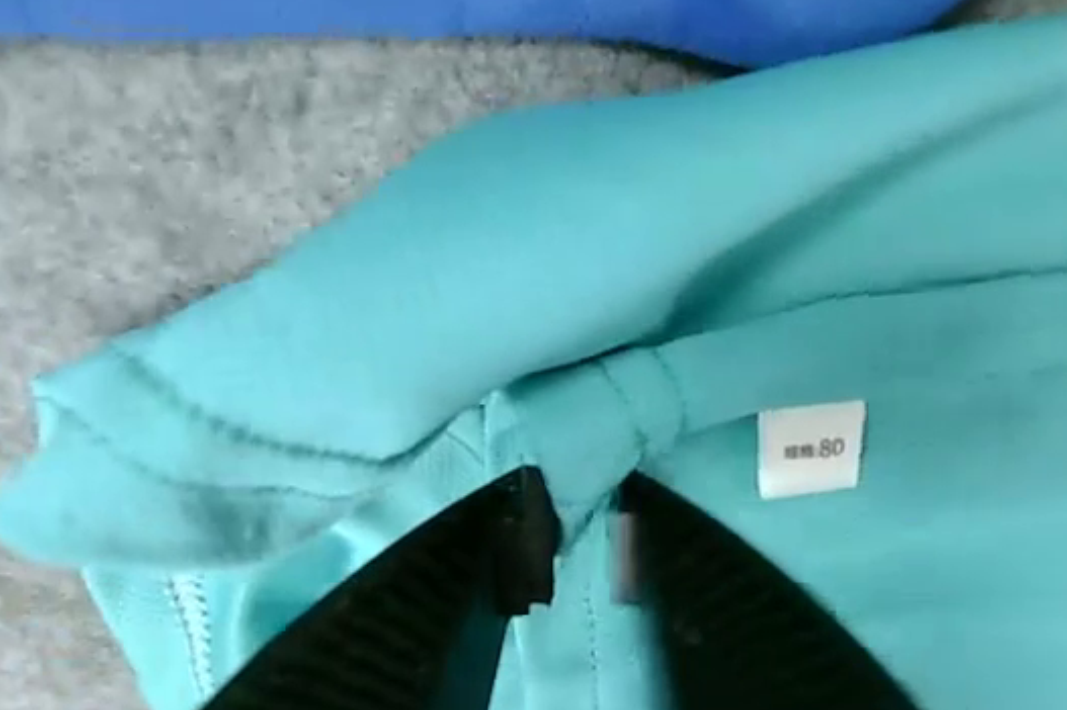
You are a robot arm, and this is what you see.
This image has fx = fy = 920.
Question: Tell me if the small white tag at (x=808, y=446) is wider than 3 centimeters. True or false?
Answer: False.

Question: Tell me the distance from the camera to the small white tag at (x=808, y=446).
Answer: Approximately 14.9 centimeters.

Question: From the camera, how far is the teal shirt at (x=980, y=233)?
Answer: Approximately 13.6 centimeters.

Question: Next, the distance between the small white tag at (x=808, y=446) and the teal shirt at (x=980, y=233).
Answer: Approximately 4.2 centimeters.

